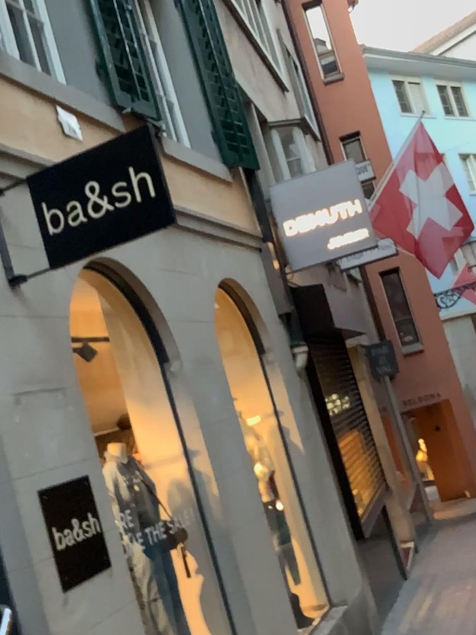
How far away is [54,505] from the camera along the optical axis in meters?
3.50

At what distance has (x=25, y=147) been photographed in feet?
13.8

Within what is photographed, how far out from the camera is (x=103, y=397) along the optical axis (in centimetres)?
449

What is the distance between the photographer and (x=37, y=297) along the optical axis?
12.6ft

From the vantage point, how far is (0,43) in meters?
4.29

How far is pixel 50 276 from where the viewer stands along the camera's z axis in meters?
3.99

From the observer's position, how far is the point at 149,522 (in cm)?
482

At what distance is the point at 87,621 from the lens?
3.48m
